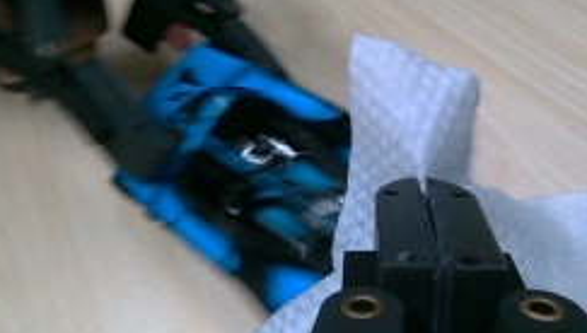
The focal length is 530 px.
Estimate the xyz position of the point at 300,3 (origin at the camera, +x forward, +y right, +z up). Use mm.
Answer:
(290, 5, 88)

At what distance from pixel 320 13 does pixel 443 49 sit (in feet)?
0.248

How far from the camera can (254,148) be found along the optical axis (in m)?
0.180

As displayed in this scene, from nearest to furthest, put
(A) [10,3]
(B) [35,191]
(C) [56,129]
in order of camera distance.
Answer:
(A) [10,3] → (B) [35,191] → (C) [56,129]

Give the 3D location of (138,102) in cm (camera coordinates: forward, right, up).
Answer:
(17.6, -4.8, 2.0)

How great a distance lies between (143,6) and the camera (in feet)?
0.787

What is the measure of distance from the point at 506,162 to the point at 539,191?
17 mm

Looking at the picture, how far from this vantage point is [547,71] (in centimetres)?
20.7

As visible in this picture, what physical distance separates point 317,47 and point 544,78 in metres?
0.108

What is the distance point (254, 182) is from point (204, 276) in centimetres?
4.0

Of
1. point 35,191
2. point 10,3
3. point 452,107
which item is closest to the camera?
point 452,107

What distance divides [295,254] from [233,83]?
0.065 meters

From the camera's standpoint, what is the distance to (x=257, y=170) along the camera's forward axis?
0.579 feet

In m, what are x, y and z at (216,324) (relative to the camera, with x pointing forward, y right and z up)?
(0.174, -0.024, -0.051)

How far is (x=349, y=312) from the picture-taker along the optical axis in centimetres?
6.6

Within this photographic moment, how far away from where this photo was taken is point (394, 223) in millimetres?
84

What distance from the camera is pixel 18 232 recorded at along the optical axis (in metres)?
0.229

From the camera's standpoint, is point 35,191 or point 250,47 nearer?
point 250,47

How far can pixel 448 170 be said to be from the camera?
4.64 inches

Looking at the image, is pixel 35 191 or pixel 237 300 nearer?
pixel 237 300

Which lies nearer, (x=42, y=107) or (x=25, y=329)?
(x=25, y=329)

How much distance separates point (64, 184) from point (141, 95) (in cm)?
5.7

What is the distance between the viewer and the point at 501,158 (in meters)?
0.185
